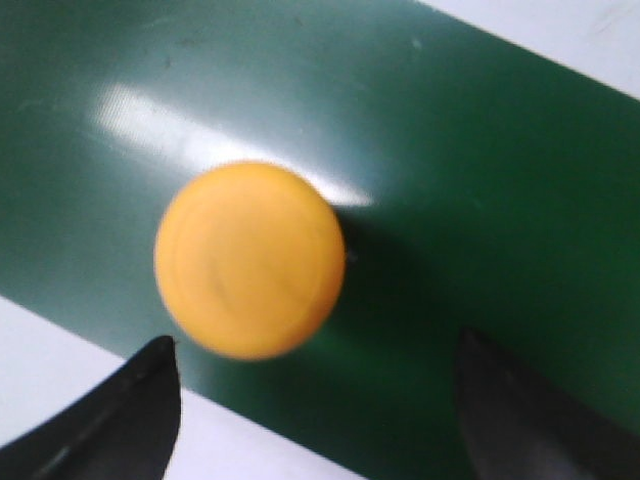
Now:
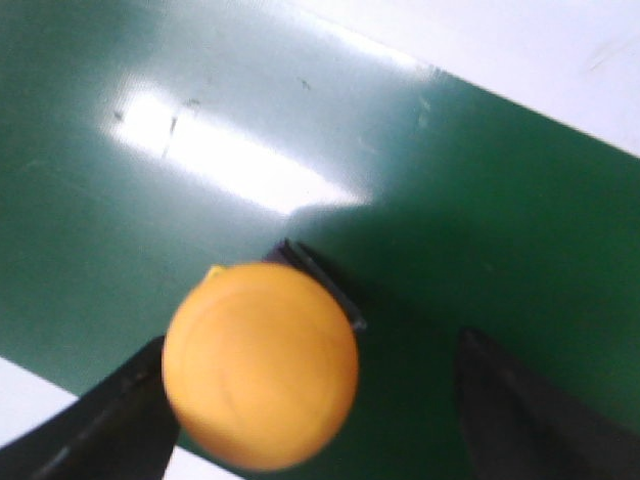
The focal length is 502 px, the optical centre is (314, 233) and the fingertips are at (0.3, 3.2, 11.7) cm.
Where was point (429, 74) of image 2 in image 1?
[422, 12]
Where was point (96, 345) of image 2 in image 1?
[91, 283]
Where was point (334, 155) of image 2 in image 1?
[324, 92]
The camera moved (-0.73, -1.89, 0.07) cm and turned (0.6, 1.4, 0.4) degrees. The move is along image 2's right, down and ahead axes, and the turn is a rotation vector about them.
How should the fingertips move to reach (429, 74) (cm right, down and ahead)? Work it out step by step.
Same point in image 1: (422, 12)
Lens distortion: small
Corrected for the turn = (422, 12) rotated by (-0.6, -1.4, -0.4) degrees = (407, 19)
Parallax in y = 19 - 74 = -55 px
Pixels from centre = 19 - 233 = -214 px
Depth = (focal length * move down - pixels from centre * move ahead) / parallax = (502 * (-1.89) - (-214) * 0.07) / (-55) = (-948.78 - (-14.98)) / (-55) = -933.8 / (-55) = 17.0 cm
Right of the camera = (x - centre x) * depth / focal length = (429 - 314) * 17.0 / 502 = 3.9 cm
Down from the camera = (y - centre y) * depth / focal length = (74 - 233) * 17.0 / 502 = -5.4 cm
From the fingertips = (right, down, depth) - fingertips = (3.9, -5.4, 17.0) - (0.3, 3.2, 11.7) = (3.6, -8.6, 5.3) cm
Would the fingertips close on that exact spot? no
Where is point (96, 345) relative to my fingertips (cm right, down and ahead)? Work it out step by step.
Same point in image 1: (91, 283)
Lens distortion: small
Corrected for the turn = (91, 283) rotated by (-0.6, -1.4, -0.4) degrees = (76, 291)
Parallax in y = 291 - 345 = -54 px
Pixels from centre = 291 - 233 = 58 px
Depth = (focal length * move down - pixels from centre * move ahead) / parallax = (502 * (-1.89) - 58 * 0.07) / (-54) = (-948.78 - 4.06) / (-54) = -952.84 / (-54) = 17.6 cm
Right of the camera = (x - centre x) * depth / focal length = (96 - 314) * 17.6 / 502 = -7.6 cm
Down from the camera = (y - centre y) * depth / focal length = (345 - 233) * 17.6 / 502 = 3.9 cm
From the fingertips = (right, down, depth) - fingertips = (-7.6, 3.9, 17.6) - (0.3, 3.2, 11.7) = (-7.9, 0.7, 5.9) cm
Would the fingertips close on that exact spot? no
